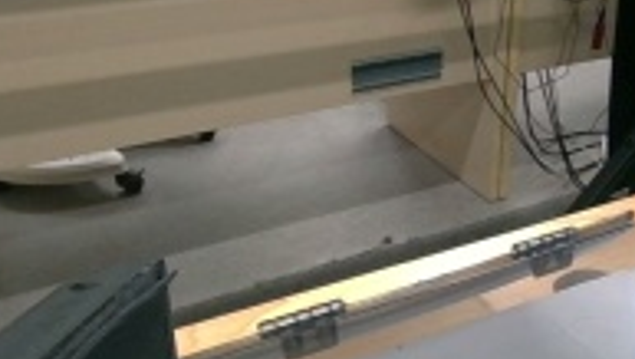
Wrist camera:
- From where the camera stands, is point <478, 8> or point <567, 97> closer?
- Point <478, 8>
- What's the range from the camera to point <248, 288>, in cm? A rough figure will do. Say it as you would aloud.
- One hundred fifty-one centimetres
- Tell me which of point <449, 44> and point <396, 116> sits nearer to the lens.
- Point <449, 44>
